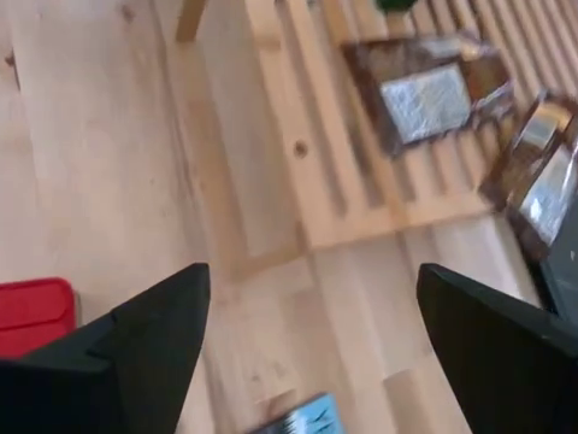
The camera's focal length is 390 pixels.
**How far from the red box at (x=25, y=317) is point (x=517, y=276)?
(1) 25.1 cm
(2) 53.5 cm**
2

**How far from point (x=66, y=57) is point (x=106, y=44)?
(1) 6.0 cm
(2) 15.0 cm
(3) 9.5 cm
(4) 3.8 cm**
4

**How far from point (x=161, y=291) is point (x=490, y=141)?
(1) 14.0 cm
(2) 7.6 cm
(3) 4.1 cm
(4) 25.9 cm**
4

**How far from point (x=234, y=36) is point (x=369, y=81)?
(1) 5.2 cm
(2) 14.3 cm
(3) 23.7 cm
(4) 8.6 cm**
3

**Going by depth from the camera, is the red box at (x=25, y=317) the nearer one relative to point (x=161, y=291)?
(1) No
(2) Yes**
1

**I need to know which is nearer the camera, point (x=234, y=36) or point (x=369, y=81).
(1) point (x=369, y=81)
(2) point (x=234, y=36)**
1

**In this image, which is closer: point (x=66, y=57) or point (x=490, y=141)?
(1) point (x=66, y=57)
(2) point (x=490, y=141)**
2

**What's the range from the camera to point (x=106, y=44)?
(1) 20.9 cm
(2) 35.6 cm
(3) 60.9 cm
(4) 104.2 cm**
2

